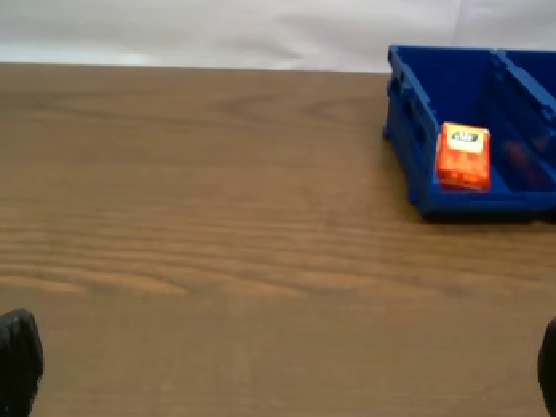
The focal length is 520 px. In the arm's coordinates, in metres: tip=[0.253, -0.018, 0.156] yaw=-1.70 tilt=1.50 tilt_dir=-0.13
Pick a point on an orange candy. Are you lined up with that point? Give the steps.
Orange candy: at (462, 141)
Where the gripper would land if lowered straight down: below the picture
Gap right in the picture ≈ 0.128 m
Gap up in the picture ≈ 0.291 m
Picture right, in the arm's axes = (cos(yaw), sin(yaw)) = (cos(-1.70), sin(-1.70)) = (-0.129, -0.992)
Picture up, in the arm's axes = (-sin(yaw), cos(yaw)) = (0.992, -0.129)
Move = gap right × picture right + gap up × picture up = 0.128 × (-0.129, -0.992) + 0.291 × (0.992, -0.129) = (0.272, -0.165) m
Target = tip + move = (0.253, -0.018) + (0.272, -0.165) = (0.525, -0.183) m
Length of the move = √(0.272² + (-0.165)²) = 0.318 m
Lined up (within 0.02 m)? 0.318 ≥ 0.02, so no
